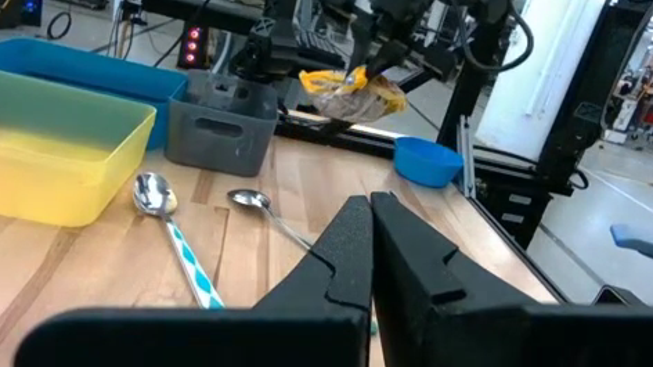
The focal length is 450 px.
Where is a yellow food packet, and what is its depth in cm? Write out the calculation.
Pixel: (349, 94)
Edges: (310, 99), (403, 92)
Apparent size = sqrt((403 - 310)^2 + (99 - 92)^2) = 93 px
Actual size ≈ 12.1 cm
Depth = focal length * actual size / apparent size = 450 * 12.1 / 93 = 58.5 cm
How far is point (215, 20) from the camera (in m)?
1.16
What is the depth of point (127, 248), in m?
0.38
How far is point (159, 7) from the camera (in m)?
1.16
